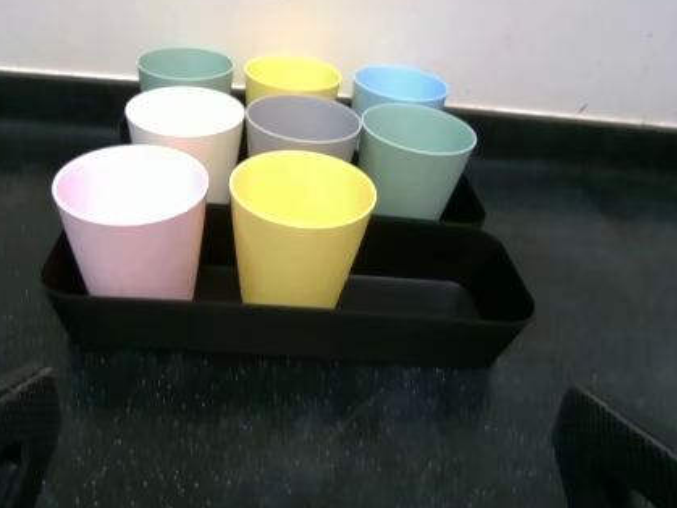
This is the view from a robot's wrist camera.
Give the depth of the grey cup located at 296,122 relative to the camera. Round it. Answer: 15 inches
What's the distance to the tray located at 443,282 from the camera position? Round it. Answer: 14 inches
